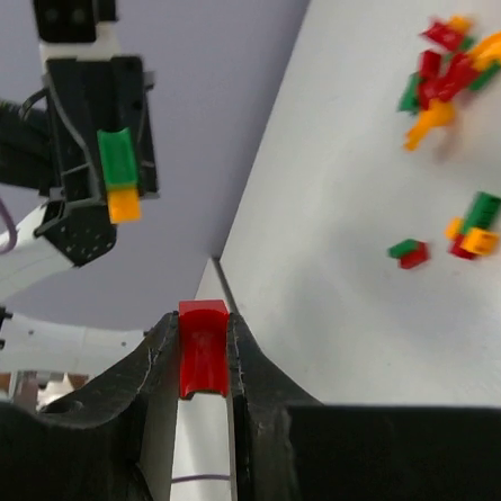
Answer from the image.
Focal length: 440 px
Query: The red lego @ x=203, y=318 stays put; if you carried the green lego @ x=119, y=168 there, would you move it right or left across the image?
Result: right
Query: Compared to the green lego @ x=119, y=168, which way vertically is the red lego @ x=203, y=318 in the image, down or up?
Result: down
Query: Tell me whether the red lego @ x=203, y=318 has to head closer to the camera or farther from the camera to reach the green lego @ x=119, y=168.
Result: farther
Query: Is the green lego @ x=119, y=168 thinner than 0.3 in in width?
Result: no
